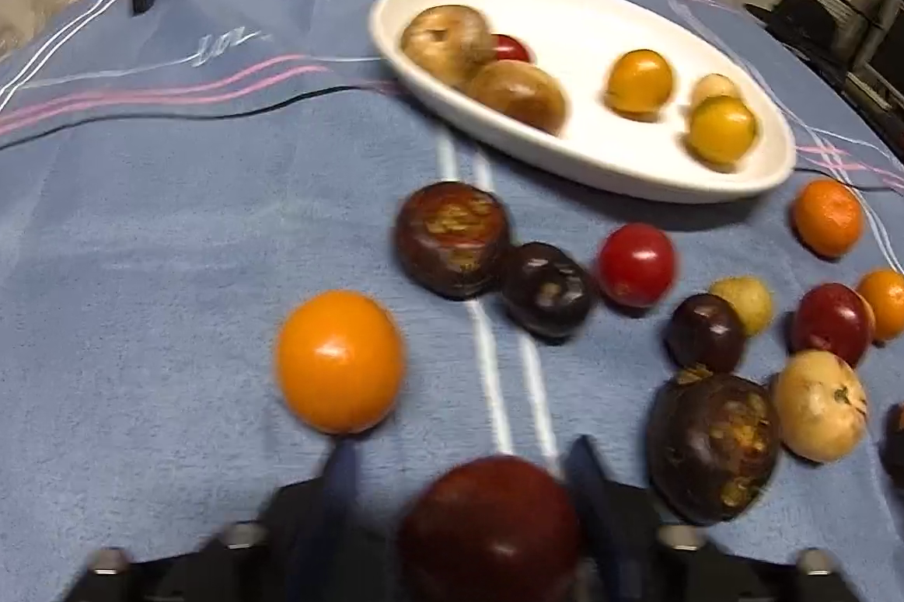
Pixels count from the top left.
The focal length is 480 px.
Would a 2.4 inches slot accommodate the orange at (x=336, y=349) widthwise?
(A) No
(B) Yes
(B) Yes
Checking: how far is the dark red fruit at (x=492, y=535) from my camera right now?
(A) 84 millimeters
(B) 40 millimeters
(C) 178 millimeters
(A) 84 millimeters
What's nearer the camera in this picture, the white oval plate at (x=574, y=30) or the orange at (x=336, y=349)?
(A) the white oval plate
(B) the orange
(B) the orange
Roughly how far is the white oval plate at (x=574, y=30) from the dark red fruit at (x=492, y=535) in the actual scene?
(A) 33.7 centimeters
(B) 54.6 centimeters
(A) 33.7 centimeters
